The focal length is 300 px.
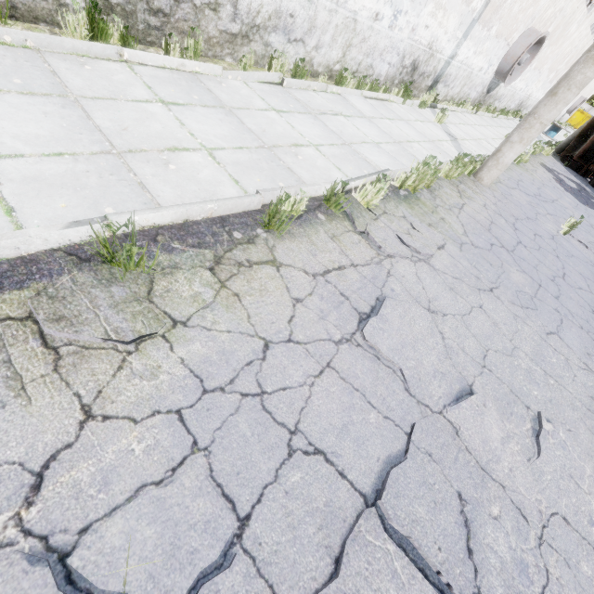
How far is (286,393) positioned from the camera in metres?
2.09

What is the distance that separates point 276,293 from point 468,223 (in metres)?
4.55

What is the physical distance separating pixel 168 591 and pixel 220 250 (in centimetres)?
220

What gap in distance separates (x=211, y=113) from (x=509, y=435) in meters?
5.08

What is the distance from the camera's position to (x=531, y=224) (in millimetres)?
6965

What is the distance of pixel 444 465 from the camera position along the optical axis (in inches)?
86.2

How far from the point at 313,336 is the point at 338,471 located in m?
0.99

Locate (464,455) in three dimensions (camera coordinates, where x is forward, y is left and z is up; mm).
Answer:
(2344, -1322, -1249)

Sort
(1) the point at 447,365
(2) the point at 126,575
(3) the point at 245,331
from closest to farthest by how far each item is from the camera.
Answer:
(2) the point at 126,575, (3) the point at 245,331, (1) the point at 447,365

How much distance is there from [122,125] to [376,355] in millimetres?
3563

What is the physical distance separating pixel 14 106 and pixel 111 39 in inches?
98.0

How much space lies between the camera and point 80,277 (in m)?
1.95

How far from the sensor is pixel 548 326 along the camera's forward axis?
13.9ft

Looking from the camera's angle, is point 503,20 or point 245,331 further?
point 503,20

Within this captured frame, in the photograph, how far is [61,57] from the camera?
3.57m

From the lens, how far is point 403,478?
197 cm

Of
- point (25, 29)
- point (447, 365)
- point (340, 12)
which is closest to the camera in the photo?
point (447, 365)

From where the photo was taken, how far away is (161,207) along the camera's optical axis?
2.51 m

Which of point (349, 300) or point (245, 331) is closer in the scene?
point (245, 331)

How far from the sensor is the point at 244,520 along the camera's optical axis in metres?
1.57

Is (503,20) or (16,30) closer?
(16,30)

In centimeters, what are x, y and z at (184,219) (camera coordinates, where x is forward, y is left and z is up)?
(268, 102, 70)

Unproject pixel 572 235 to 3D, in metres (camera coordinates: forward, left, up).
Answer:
(7.67, -7.11, 1.59)
